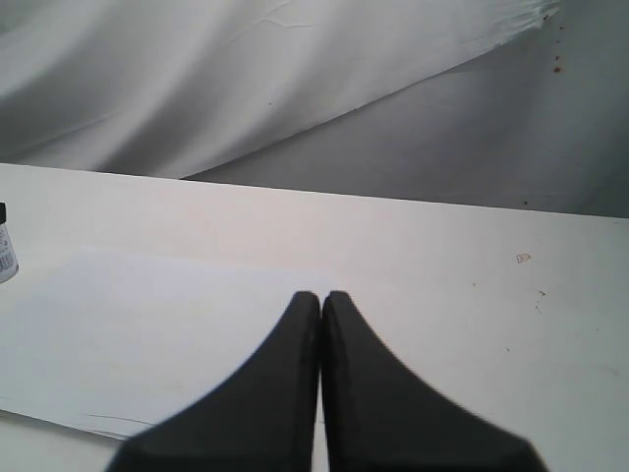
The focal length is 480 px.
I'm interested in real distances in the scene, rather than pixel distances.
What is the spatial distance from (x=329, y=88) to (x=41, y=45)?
63.5 centimetres

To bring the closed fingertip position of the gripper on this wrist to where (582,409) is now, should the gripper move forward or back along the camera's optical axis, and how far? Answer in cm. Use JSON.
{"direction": "forward", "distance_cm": 22.5}

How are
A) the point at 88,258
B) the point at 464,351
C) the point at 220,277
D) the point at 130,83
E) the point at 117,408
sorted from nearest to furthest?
the point at 117,408 < the point at 464,351 < the point at 220,277 < the point at 88,258 < the point at 130,83

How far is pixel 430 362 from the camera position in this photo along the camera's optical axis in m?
0.392

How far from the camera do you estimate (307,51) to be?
0.875 m

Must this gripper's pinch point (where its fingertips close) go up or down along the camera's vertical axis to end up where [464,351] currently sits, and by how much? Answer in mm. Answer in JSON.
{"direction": "down", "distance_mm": 78}

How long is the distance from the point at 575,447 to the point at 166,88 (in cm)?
90.9

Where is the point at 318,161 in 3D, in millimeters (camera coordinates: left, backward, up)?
(-11, -978, 109)

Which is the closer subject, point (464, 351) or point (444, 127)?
point (464, 351)

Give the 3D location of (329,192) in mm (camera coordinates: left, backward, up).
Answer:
(-34, -1006, 49)

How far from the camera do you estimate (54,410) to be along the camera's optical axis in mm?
364

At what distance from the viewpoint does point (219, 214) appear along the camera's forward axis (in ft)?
2.166

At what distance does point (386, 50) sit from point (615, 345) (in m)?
0.596

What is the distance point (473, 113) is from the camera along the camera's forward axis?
32.97 inches

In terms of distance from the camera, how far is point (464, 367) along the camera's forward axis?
0.385 meters

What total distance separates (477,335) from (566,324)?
81 millimetres

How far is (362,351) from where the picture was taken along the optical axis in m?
0.086

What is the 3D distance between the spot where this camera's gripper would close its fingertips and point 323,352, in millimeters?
19

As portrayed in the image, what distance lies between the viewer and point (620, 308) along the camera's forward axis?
442 mm

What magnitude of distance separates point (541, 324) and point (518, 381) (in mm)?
77

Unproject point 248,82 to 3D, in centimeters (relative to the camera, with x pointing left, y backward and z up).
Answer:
(12.6, -93.7, 25.8)

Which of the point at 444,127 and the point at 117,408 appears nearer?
the point at 117,408

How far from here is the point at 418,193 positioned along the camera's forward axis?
3.098 feet

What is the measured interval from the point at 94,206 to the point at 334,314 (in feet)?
2.228

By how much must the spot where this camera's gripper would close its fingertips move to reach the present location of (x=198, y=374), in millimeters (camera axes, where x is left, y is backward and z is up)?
(94, -271, -94)

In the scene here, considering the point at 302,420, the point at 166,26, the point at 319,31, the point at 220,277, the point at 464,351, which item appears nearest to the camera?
the point at 302,420
